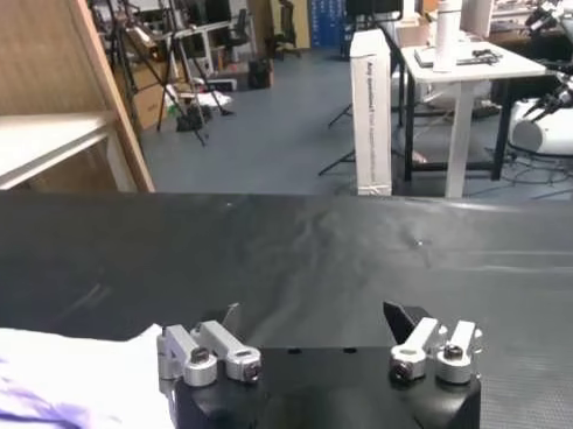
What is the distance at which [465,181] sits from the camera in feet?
7.191

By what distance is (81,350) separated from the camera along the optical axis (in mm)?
344

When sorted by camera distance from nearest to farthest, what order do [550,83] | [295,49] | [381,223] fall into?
[381,223] < [550,83] < [295,49]

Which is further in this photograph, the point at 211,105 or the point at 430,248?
the point at 211,105

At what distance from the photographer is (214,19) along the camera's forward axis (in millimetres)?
5808

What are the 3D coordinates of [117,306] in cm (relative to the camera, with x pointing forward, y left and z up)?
(41.8, 18.3, -9.9)

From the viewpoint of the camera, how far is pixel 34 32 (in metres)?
1.440

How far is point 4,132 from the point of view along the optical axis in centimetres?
121.3

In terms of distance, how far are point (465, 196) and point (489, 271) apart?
6.008ft

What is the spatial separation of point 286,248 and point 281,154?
252.9 centimetres

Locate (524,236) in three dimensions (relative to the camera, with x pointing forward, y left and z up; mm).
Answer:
(432, -274, -25)

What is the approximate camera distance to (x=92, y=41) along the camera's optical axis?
1.060 metres

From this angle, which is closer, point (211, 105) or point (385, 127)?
point (385, 127)

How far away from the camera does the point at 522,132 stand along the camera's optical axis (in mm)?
2328

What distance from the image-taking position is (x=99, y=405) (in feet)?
0.944

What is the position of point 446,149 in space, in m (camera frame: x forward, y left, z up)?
(2.648, -1.113, 0.450)

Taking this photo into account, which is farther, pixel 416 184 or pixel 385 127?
pixel 416 184

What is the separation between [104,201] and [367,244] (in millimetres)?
452

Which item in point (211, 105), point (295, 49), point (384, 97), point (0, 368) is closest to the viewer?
point (0, 368)

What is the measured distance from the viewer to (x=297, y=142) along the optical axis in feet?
10.211

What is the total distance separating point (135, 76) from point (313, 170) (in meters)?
2.171

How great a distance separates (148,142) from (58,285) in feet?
11.068

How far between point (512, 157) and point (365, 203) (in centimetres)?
224.7
